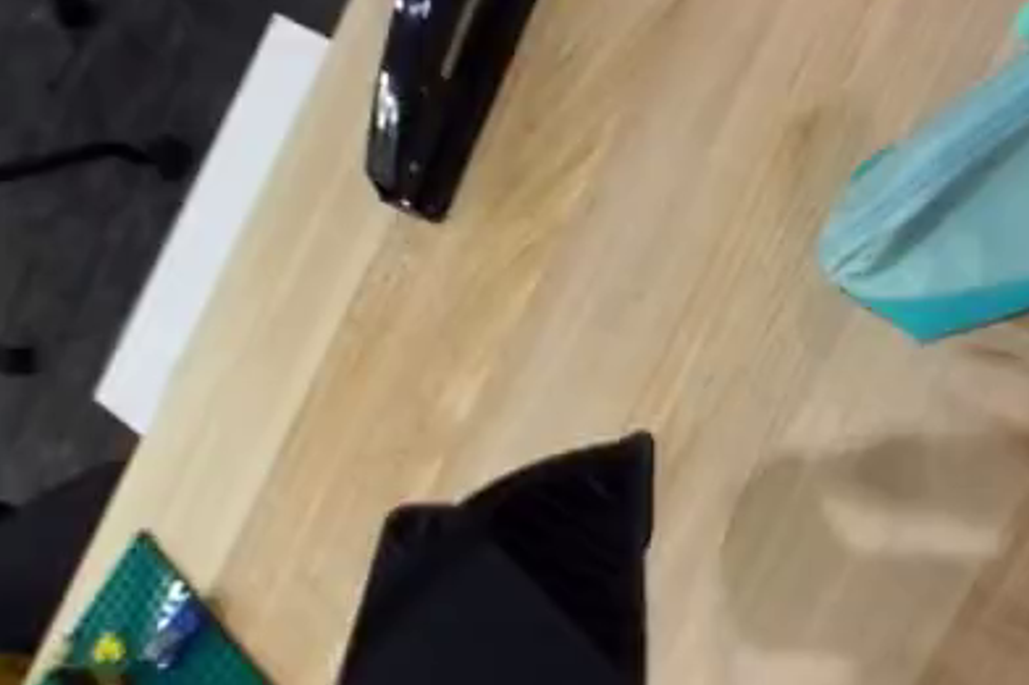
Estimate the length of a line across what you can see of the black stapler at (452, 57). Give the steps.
Physical span ≈ 5.9 cm
Edges: (388, 32), (503, 78)
Apparent span = √((503 - 388)² + (78 - 32)²) = 124 px
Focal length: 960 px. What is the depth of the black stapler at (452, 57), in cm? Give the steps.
Distance = focal length · physical span / apparent span = 960 · 5.9 / 124 = 45.7 cm
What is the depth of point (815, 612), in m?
0.382
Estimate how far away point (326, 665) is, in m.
0.468
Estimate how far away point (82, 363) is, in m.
1.766
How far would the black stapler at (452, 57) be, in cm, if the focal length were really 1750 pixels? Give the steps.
Distance = focal length · physical span / apparent span = 1750 · 5.9 / 124 = 83.3 cm
